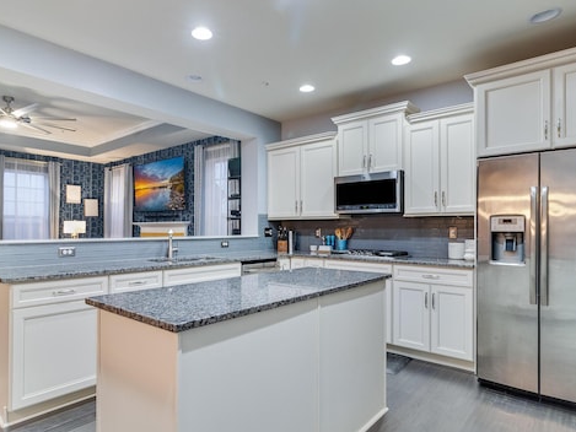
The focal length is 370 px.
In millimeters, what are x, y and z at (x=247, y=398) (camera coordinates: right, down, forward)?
(-164, 723, 1427)

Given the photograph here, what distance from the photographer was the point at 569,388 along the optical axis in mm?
2620

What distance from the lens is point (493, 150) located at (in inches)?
118

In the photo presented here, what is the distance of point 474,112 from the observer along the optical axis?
316 cm

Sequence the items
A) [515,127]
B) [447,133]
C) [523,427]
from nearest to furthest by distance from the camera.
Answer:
1. [523,427]
2. [515,127]
3. [447,133]

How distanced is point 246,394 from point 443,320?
2.47 m

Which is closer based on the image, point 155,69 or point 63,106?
point 155,69

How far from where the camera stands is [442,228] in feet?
13.1

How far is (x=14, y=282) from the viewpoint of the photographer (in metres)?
2.16

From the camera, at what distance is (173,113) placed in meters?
3.84

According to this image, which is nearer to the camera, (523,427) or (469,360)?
(523,427)

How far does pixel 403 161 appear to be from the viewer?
394 cm

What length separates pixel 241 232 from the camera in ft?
17.1

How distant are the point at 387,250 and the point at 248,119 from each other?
2.38 m

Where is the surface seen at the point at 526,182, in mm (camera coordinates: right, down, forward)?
(1697, -236, 2816)

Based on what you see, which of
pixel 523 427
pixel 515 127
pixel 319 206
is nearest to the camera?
pixel 523 427

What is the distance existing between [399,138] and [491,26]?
4.07 feet

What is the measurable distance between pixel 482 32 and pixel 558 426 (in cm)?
278

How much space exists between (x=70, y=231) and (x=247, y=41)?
5412mm

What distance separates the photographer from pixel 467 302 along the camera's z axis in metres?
3.23

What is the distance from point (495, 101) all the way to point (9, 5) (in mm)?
3549

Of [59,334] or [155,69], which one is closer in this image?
[59,334]

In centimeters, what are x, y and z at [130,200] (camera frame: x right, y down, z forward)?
(-330, -32, 753)
